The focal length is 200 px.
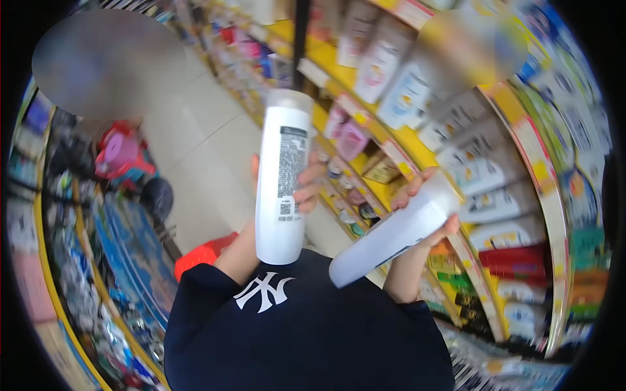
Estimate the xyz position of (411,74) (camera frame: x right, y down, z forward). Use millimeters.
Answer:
(168, -209, 252)

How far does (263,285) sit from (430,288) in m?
0.79

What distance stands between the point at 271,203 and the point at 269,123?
92 mm

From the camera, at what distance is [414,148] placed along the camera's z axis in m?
0.39

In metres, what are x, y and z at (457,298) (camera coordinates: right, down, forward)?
(0.624, 0.416, 0.597)

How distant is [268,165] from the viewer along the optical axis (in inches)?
8.58

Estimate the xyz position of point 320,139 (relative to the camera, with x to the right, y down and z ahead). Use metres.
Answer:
(0.035, -0.216, 0.690)

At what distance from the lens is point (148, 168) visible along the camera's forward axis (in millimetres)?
1326

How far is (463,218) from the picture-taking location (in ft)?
1.11

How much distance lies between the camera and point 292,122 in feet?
0.72

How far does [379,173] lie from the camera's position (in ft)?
1.90

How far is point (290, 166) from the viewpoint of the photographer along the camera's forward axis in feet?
0.73

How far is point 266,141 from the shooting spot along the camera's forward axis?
0.708 feet

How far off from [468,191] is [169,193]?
5.521 feet

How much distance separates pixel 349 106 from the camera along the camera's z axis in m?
0.42
